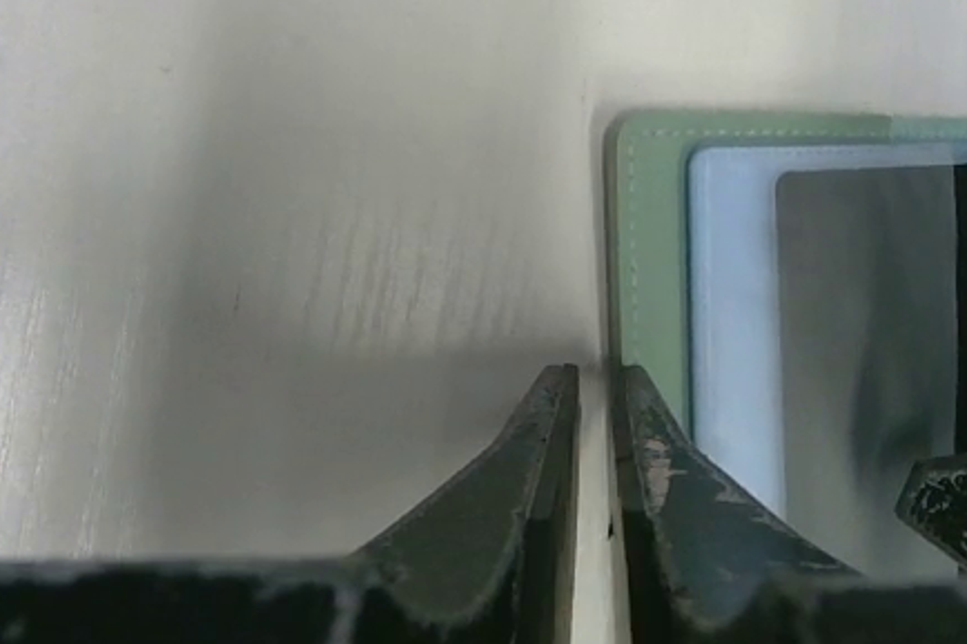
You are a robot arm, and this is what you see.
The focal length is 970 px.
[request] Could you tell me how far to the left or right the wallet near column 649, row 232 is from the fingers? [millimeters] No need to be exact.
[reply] right by 9 mm
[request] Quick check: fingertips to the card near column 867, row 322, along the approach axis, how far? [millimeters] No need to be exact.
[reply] 22 mm
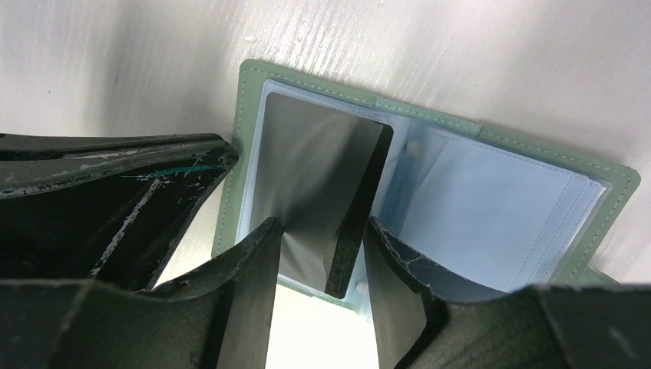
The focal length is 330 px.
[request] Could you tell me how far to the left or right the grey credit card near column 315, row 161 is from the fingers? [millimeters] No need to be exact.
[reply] left by 2 mm
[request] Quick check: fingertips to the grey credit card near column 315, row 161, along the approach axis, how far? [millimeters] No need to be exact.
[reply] 19 mm
